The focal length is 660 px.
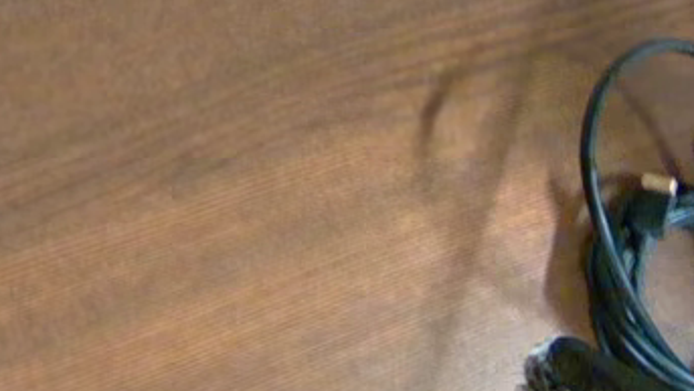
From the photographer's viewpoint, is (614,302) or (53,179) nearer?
(53,179)

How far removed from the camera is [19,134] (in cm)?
28.6

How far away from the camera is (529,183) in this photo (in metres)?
0.35

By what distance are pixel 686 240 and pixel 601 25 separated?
12.5 centimetres

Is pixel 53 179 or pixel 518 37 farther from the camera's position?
pixel 518 37

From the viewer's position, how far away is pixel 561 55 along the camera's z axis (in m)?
0.38

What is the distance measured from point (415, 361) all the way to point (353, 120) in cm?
11.7

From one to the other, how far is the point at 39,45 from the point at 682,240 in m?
0.34

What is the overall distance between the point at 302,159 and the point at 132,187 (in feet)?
0.27

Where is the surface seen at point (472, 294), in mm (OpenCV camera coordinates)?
(56, 45, 322)

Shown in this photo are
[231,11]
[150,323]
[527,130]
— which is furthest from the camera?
[527,130]

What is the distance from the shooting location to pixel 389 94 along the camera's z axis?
343 millimetres

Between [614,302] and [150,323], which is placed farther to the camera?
[614,302]

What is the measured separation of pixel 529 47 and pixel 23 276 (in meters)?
0.28

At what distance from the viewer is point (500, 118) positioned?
356mm

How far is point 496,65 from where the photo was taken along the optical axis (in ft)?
1.20

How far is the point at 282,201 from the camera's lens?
0.31 m

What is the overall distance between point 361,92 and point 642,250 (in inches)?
5.86

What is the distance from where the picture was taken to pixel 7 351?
10.20 inches

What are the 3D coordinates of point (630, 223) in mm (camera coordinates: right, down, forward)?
(129, 12, 332)

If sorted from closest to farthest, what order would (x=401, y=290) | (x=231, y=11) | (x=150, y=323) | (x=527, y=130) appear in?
(x=150, y=323)
(x=401, y=290)
(x=231, y=11)
(x=527, y=130)

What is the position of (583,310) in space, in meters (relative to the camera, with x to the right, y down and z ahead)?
(0.108, 0.053, 0.335)

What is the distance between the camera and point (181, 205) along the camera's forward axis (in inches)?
11.69
